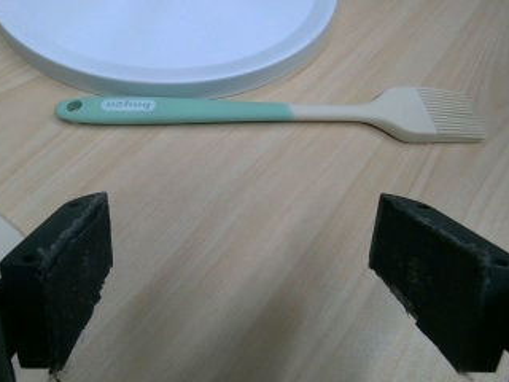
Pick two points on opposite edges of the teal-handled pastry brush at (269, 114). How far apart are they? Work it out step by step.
Real size: about 20.3 cm
Endpoints: (56, 114), (474, 114)
Size in the image = 474 - 56 = 418 px
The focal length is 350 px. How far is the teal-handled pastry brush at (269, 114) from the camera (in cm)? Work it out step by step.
Distance = focal length * real size / size in the image = 350 * 20.3 / 418 = 17.0 cm
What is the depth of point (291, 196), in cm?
14.8
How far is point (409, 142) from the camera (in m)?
0.17
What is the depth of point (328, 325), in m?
0.12
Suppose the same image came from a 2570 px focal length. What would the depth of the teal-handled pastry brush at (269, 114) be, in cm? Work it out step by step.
Distance = focal length * real size / size in the image = 2570 * 20.3 / 418 = 124.8 cm
